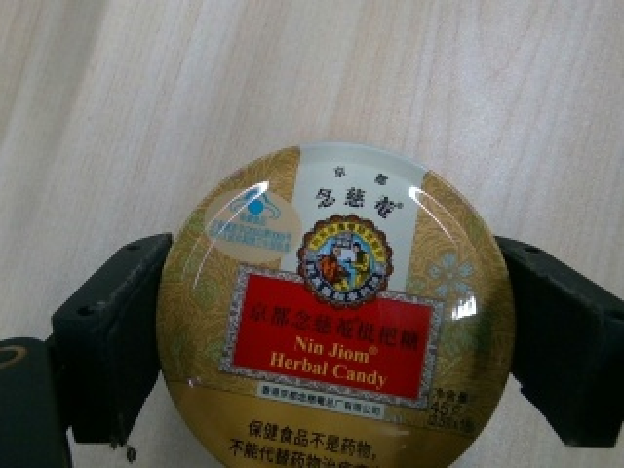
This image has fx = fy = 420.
[request] What's the depth to pixel x=114, y=110 (centimetres)?
[reply] 10.8 cm
[request] How far does the camera sit from pixel x=49, y=246 (centimetres)?
[reply] 10.5 cm
[request] Camera distance of pixel x=334, y=90 (centimetres)?
[reply] 11.2 cm
[request] Give me the range from the camera to pixel x=311, y=400. (Unit: centimetres)
[reply] 7.4 cm
